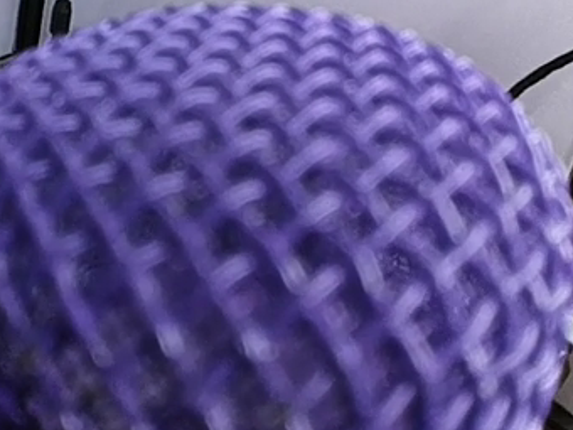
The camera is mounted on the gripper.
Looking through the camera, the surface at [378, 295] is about 4.1 centimetres away.
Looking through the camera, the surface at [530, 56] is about 67.5 centimetres away.
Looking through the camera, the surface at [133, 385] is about 3.8 centimetres away.
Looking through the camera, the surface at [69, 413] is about 3.8 centimetres away.
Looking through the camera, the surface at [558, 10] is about 63.7 centimetres away.
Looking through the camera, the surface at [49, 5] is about 82.1 centimetres away.
